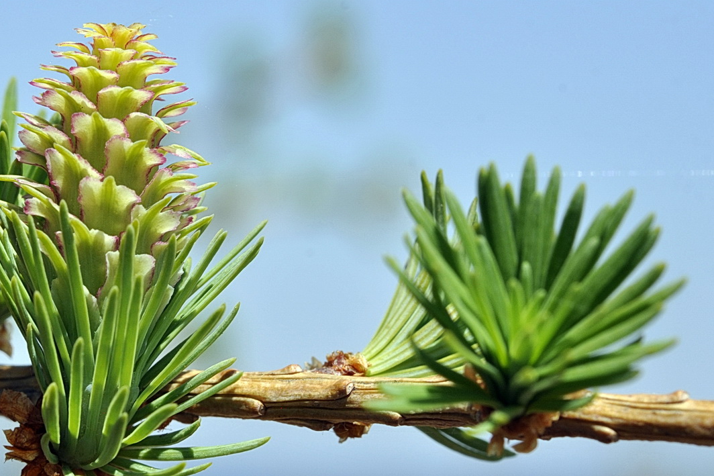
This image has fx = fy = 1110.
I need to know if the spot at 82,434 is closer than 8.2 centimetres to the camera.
No.
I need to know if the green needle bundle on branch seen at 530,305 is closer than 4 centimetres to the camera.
No.
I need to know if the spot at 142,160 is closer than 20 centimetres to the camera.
Yes.
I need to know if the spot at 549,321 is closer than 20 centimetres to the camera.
Yes.
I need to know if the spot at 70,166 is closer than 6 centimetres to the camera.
No.
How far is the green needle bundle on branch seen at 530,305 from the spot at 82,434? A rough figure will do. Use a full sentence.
As the crow flies, the green needle bundle on branch seen at 530,305 to the spot at 82,434 is 0.05 metres.
